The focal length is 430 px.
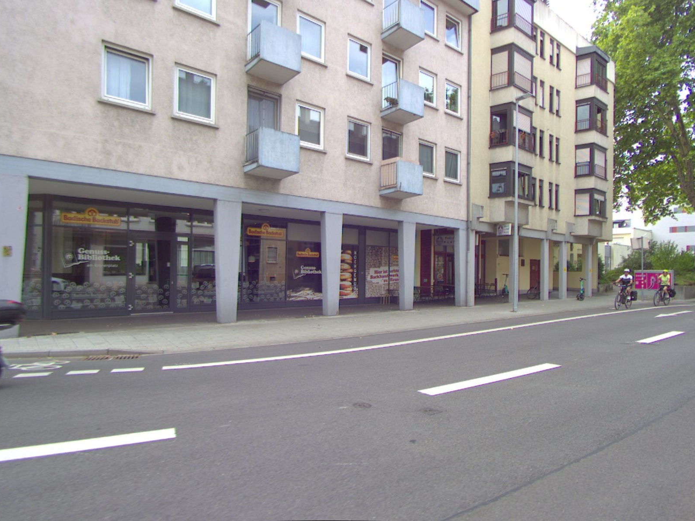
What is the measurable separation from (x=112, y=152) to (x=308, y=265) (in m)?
8.87

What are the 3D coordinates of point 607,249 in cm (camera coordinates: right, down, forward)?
(3578, -147, 6031)

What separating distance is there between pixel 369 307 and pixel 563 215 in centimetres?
1602

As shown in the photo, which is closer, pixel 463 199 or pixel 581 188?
pixel 463 199

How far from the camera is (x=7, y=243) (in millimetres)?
8765

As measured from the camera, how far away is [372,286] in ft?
65.3

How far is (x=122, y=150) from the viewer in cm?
1024

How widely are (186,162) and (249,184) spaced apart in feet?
6.33

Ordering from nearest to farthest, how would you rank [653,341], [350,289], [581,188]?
[653,341]
[350,289]
[581,188]

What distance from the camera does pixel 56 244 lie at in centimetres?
1364

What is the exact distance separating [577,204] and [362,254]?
15.4 metres

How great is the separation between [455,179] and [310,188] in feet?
25.9

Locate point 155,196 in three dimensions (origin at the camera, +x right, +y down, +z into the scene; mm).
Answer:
(-5751, -1844, 12594)

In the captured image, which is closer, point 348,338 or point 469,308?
point 348,338

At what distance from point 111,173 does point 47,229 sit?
11.0 ft

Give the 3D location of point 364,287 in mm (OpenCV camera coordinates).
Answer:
(749, 1182, 19670)

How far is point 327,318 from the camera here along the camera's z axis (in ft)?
43.2

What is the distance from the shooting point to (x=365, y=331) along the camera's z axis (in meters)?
11.4

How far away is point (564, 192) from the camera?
26120 mm

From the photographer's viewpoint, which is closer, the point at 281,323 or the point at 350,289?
the point at 281,323

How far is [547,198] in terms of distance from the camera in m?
25.0

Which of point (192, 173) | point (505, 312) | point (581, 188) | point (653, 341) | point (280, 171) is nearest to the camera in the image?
point (653, 341)

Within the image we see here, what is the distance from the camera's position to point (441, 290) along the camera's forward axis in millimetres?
23234
